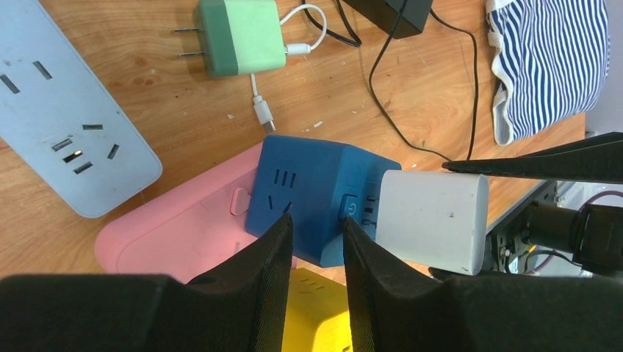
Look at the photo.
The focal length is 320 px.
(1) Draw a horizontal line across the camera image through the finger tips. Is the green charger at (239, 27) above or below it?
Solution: The green charger at (239, 27) appears above the finger tips in the camera image.
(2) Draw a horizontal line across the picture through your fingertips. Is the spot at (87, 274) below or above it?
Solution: The spot at (87, 274) appears below the fingertips in the picture.
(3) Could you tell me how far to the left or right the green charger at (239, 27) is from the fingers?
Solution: About 4.4 centimetres left, I think.
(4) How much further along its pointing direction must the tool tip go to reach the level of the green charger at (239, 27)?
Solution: It's 9.5 centimetres.
